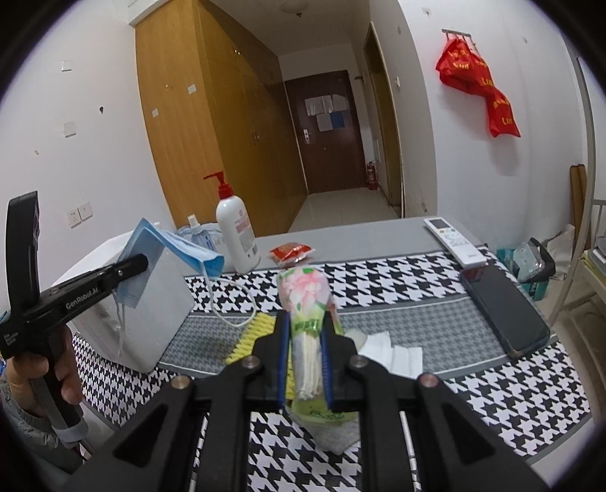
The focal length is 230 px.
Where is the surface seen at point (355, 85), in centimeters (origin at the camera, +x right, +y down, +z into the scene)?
(81.2, -271.5, 284.9)

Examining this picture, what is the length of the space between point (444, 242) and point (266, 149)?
84.48 inches

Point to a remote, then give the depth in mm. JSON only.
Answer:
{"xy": [454, 242], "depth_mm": 342}

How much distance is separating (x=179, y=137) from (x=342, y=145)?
2.787 metres

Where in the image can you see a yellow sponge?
[252,336]

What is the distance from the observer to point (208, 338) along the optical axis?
301 millimetres

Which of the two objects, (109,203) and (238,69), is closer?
(109,203)

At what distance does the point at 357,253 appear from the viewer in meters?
0.422

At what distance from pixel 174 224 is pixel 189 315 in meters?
1.560

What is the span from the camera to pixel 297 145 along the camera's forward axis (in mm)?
3519

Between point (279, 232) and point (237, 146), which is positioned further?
point (279, 232)

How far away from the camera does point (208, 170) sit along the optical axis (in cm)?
138.1

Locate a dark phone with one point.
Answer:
(504, 310)

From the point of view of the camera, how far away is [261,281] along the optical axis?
1.345 feet

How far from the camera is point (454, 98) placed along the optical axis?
820 mm

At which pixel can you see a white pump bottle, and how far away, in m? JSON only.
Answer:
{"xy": [237, 236], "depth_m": 0.408}

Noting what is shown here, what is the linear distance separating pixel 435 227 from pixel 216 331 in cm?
43.9

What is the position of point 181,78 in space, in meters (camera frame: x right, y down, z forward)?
(-0.816, -1.207, 1.043)

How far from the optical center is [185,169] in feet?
4.569

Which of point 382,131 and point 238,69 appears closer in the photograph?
point 238,69

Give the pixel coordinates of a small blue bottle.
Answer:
(198, 238)

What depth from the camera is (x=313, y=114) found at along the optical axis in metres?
3.219

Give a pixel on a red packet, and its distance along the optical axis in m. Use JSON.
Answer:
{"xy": [291, 251], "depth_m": 0.423}
